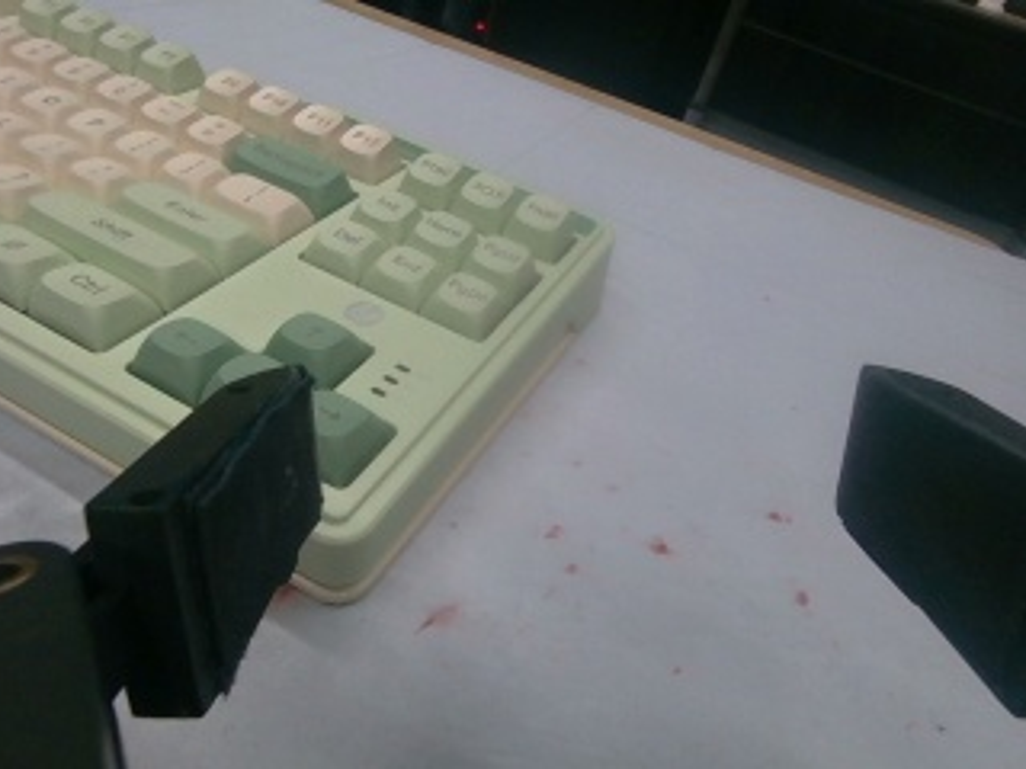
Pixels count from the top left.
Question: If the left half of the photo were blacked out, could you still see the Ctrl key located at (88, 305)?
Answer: no

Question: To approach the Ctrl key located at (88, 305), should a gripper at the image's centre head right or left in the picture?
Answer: left

